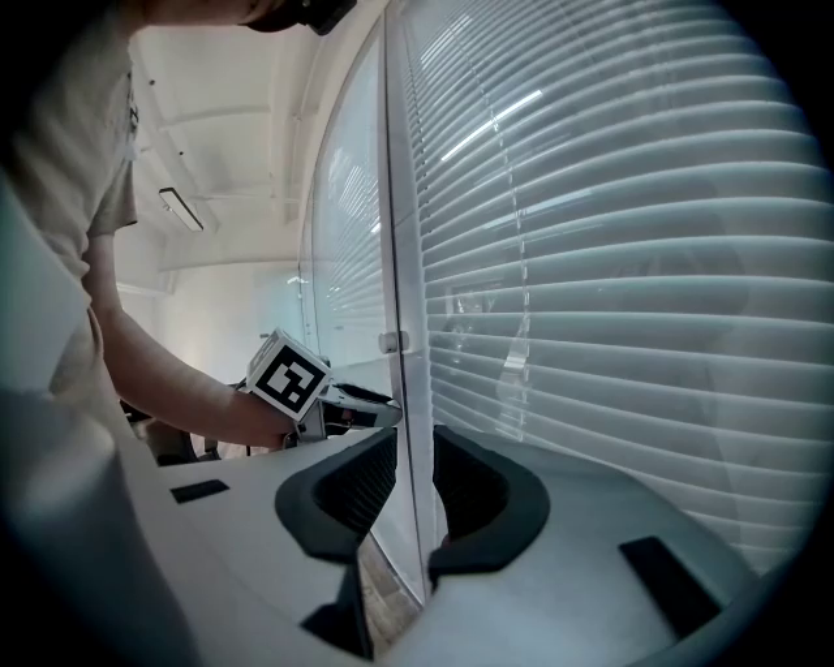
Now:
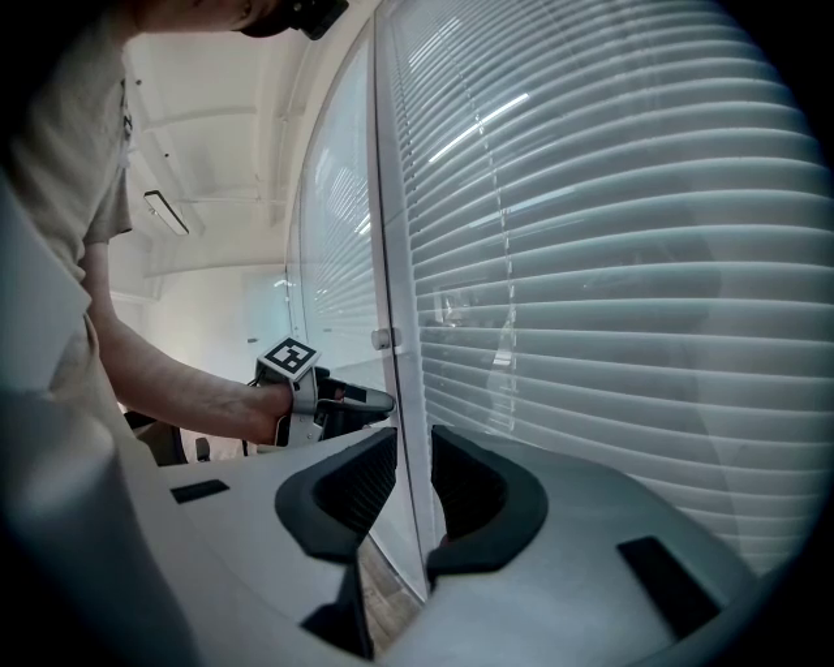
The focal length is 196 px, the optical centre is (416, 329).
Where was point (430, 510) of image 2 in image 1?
[432, 510]
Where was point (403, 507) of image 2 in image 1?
[404, 507]
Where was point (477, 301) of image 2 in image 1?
[490, 305]
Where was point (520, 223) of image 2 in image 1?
[537, 225]
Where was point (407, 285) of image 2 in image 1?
[417, 288]
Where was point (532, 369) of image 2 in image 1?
[544, 376]
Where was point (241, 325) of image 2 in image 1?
[253, 320]
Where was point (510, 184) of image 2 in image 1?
[526, 184]
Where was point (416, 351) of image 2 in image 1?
[424, 354]
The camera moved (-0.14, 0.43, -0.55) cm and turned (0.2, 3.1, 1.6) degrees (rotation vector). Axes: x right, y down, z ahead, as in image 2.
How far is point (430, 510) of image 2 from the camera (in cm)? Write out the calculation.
Same point in image 1: (432, 510)
Lens distortion: too large to triangulate
Depth by eye ≈ 30.4 cm
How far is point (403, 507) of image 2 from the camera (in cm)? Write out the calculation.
Same point in image 1: (404, 507)
Lens distortion: too large to triangulate
Depth by eye ≈ 35.5 cm
